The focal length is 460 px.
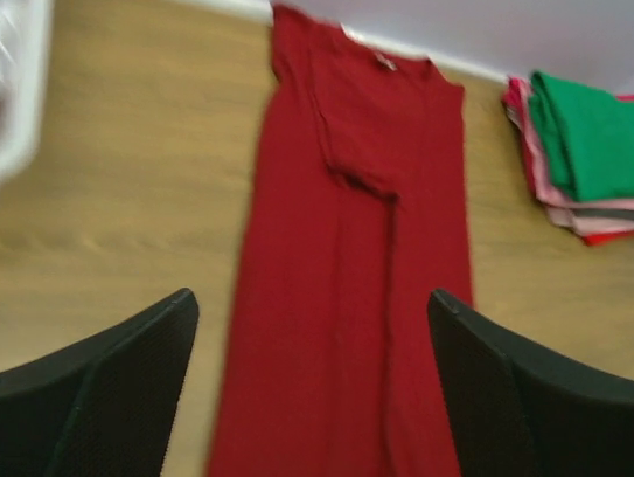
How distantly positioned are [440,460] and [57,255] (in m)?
0.36

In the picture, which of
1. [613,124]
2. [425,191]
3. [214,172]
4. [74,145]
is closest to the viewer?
[74,145]

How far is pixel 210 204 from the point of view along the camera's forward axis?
1.402 feet

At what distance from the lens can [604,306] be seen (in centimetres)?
60.6

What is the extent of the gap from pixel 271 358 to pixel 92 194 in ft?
0.66

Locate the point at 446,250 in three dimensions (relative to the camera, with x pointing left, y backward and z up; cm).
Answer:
(-14.8, -51.7, -1.4)

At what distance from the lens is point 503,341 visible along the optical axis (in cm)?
9.6

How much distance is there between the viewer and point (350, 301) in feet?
1.44

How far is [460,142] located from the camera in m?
0.62

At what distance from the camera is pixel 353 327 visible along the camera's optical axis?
0.42 metres

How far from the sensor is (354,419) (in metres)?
0.39

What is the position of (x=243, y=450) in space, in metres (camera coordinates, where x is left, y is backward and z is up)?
(0.055, -0.342, -0.159)

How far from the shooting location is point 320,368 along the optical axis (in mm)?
394

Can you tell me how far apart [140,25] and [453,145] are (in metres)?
0.40

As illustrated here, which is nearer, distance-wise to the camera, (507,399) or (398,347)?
(507,399)

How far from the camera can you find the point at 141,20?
491 millimetres

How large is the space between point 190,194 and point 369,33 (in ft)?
1.27

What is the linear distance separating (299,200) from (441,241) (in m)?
0.18

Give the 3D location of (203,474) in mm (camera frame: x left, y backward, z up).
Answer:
(81, -327, -169)

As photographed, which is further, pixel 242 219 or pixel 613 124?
pixel 613 124

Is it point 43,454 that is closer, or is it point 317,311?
point 43,454

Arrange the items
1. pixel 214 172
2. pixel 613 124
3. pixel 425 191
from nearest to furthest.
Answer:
1. pixel 214 172
2. pixel 425 191
3. pixel 613 124

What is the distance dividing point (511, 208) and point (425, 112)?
176 mm
